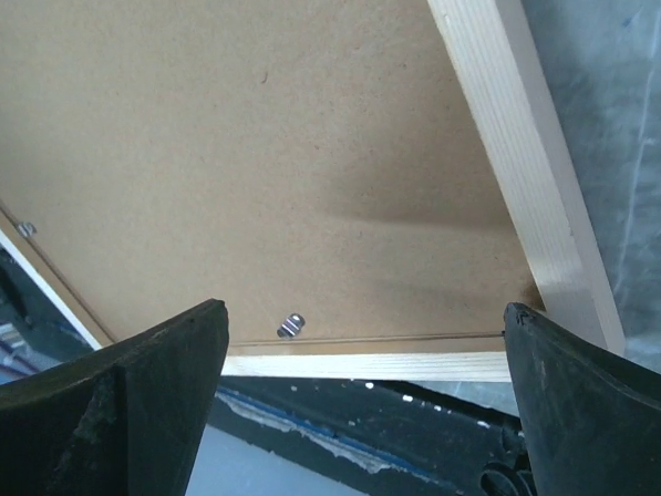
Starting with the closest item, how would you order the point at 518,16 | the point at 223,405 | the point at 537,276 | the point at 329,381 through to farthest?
the point at 518,16
the point at 537,276
the point at 329,381
the point at 223,405

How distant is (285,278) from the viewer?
21.5cm

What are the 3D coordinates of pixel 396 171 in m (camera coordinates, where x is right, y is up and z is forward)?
(0.022, 0.025, 0.153)

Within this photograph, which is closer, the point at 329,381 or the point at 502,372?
the point at 502,372

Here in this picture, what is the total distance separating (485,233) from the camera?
0.149 meters

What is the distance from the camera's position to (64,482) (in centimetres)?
7.8

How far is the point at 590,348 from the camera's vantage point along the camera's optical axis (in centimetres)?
9.6

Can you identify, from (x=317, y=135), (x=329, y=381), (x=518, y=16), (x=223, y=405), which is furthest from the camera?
(x=223, y=405)

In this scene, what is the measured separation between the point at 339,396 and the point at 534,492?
107 millimetres

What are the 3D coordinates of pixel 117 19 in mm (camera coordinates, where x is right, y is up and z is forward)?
(-76, 82, 180)

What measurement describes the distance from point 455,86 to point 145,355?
0.101 meters

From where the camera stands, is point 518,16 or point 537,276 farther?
point 537,276

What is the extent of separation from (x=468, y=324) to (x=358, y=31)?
107 mm

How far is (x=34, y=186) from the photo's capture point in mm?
291

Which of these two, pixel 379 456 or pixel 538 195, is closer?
pixel 538 195

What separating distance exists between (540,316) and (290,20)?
4.36 inches

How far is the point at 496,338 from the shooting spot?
0.170m

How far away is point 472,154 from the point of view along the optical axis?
0.137m

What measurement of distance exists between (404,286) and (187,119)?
10.5 cm

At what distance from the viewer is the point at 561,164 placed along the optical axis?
12.2 cm

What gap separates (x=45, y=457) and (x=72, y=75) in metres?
0.186

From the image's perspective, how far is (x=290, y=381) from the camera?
28.2 centimetres

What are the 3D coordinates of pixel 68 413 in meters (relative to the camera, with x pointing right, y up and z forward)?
(-0.040, -0.026, 0.078)
